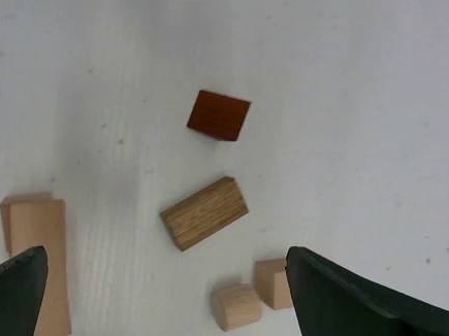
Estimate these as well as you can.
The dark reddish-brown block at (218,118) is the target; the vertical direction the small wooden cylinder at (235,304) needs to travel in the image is up.
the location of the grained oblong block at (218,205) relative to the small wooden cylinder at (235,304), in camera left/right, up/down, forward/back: 0.013 m to the left, 0.072 m up and 0.003 m back
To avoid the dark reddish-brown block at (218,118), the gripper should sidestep left.
